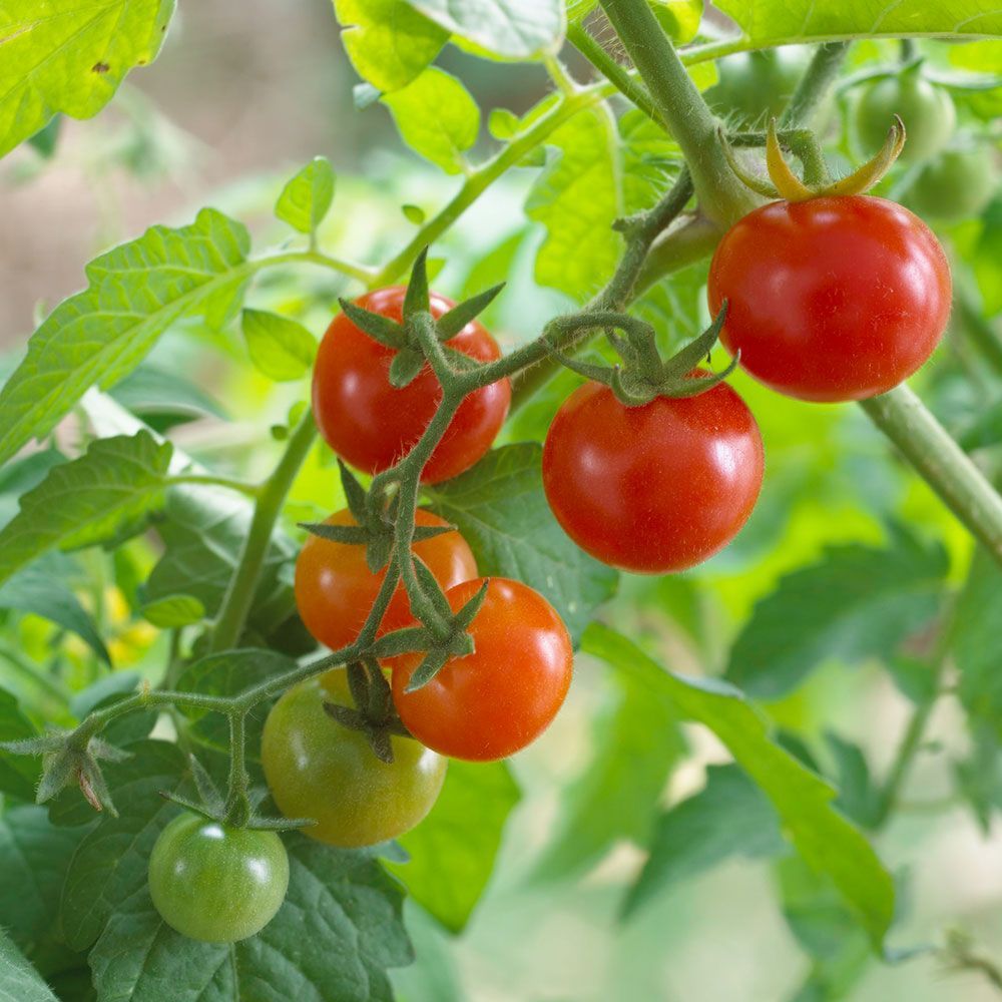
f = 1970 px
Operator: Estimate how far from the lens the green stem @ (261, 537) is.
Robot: 0.303 meters
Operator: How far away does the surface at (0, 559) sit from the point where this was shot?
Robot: 0.292 meters
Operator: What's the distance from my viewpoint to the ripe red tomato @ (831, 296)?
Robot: 0.241 meters
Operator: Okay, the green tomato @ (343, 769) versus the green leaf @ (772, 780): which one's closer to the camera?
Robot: the green tomato
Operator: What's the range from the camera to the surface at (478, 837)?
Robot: 0.341 meters
